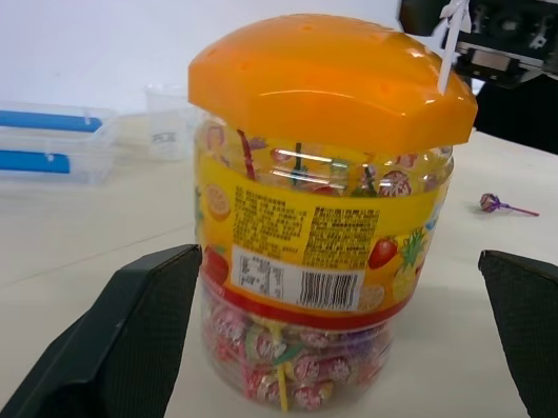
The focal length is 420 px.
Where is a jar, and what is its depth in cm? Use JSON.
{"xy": [327, 134], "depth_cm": 14.6}
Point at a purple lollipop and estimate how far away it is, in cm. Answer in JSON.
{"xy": [489, 202], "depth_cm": 49.2}
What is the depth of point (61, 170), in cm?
41.9
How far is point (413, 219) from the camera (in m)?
0.169
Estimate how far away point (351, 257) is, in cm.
16.7
